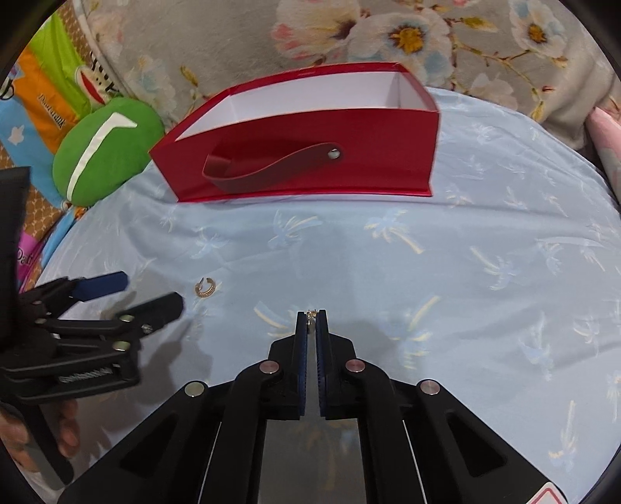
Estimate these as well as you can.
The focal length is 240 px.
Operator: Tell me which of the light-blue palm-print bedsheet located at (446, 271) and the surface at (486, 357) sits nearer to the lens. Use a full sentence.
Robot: For the light-blue palm-print bedsheet located at (446, 271) versus the surface at (486, 357), closer to the camera is the surface at (486, 357).
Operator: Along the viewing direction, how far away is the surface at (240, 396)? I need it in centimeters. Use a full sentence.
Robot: The camera is separated from the surface at (240, 396) by 6.2 centimeters.
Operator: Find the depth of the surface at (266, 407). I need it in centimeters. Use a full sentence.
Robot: The estimated depth of the surface at (266, 407) from the camera is 6.5 centimeters.
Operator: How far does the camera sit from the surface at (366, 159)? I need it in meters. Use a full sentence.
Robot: Along the camera's viewing axis, the surface at (366, 159) is 0.206 meters out.
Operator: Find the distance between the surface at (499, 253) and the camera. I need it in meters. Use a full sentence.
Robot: Along the camera's viewing axis, the surface at (499, 253) is 0.161 meters out.
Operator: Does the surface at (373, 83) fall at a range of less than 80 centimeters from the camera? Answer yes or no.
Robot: Yes.
